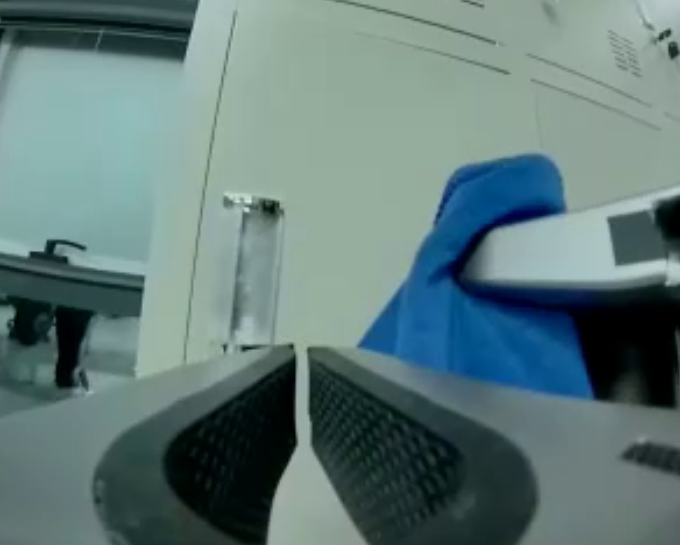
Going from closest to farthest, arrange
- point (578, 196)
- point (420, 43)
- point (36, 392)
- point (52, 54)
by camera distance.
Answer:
point (420, 43) < point (578, 196) < point (52, 54) < point (36, 392)

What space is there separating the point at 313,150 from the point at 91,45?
1.101 metres

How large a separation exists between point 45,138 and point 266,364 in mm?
1146

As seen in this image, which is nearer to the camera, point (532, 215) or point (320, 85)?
point (532, 215)

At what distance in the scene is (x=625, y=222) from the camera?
3.98 inches

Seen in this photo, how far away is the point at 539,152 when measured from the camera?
296 mm

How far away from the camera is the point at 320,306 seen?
242 mm

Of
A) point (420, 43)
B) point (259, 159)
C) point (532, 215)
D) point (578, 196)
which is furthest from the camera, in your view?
point (578, 196)

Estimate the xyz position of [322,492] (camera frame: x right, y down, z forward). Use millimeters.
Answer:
(-10, 160, 249)

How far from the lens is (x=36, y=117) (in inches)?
29.82

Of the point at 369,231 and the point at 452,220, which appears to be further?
the point at 369,231

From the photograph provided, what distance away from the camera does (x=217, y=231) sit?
0.219 metres

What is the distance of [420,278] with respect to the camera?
0.436 ft

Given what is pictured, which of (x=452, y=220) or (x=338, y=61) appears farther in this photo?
(x=338, y=61)

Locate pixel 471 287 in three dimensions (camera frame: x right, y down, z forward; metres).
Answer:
(0.051, 0.007, 0.137)

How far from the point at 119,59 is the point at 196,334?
106.4 centimetres

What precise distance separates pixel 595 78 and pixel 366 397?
0.448m

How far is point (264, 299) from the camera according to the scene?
23.0 cm

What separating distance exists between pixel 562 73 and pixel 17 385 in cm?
163.7

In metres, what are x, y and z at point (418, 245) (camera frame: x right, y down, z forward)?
(0.058, -0.019, 0.261)

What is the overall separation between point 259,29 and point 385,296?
22.4 cm

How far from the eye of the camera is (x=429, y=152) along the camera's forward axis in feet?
0.859

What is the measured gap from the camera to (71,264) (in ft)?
2.642
